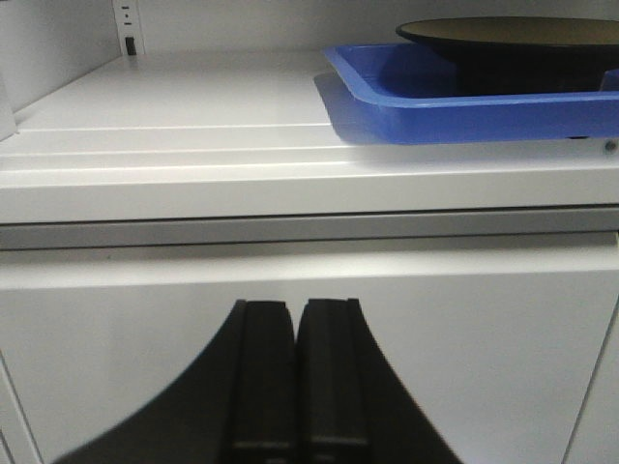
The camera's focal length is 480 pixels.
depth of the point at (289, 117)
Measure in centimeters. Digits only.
37.7
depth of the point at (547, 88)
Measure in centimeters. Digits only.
36.2
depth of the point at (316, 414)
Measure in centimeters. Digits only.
7.3
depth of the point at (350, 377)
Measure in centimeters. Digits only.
8.3
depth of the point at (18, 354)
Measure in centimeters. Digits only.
32.1
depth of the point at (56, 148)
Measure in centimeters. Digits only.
32.7
